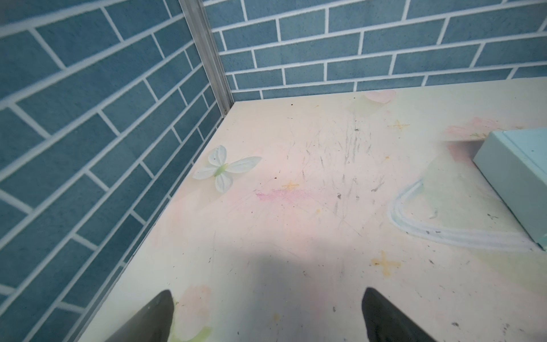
(1) Could you estimate how far the point at <272, 217> is from the camera?
Solution: Somewhere near 10 in.
(2) Out of the point at <433, 225> and the point at <211, 134>, which is closer in?
Solution: Going with the point at <433, 225>.
(3) What is the depth value of the point at <394, 195>?
Solution: Looks like 9 in.
(4) Can you tell how far the point at <102, 330> is from the camera?
Solution: 8 in.
(5) How much depth separates the point at <281, 320> from the point at <143, 97>?
Solution: Something like 5 in.
(6) How far is the point at <394, 195> located from the point at <211, 134>?
Solution: About 16 in apart.
(7) I'm wondering how far the point at <102, 330> is from the point at <272, 217>.
Solution: Somewhere around 8 in.
(8) Any idea how far the point at <143, 97> is from the point at <281, 320>?
Solution: Around 14 in.
